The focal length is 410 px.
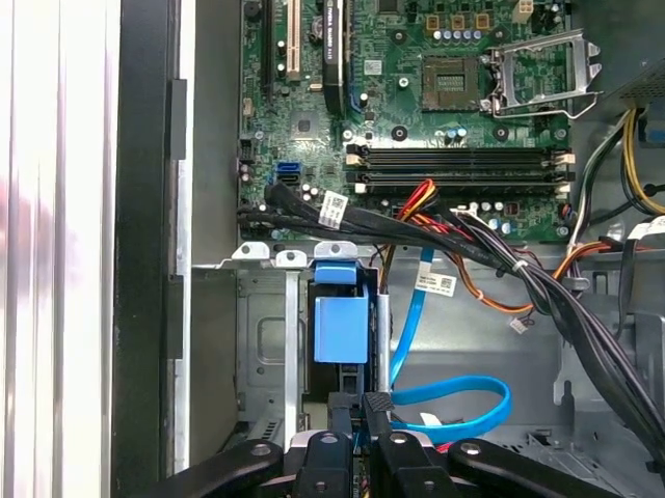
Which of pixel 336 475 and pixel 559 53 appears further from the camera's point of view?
pixel 559 53

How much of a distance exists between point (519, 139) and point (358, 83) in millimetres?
126

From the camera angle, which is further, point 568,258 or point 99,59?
point 99,59

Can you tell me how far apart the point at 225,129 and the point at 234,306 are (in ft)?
0.421

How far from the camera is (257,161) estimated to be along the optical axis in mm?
310

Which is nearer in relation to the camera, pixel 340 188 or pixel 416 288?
pixel 416 288

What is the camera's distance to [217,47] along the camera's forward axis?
0.852 ft

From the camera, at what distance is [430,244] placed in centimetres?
24.3

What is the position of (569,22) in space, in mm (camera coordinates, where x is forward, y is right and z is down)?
(309, 182, -175)

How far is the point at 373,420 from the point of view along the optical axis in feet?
0.450

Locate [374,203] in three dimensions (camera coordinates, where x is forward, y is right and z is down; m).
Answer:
(0.304, 0.033, -0.037)

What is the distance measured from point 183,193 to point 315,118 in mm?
177

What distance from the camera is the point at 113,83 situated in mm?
336

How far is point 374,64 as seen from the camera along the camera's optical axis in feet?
1.021

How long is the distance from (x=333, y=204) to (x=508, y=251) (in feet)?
0.347

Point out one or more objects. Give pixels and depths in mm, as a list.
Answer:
- disk [341,328]: 166 mm

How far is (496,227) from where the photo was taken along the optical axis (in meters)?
0.295

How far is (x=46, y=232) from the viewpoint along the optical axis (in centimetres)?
33.6
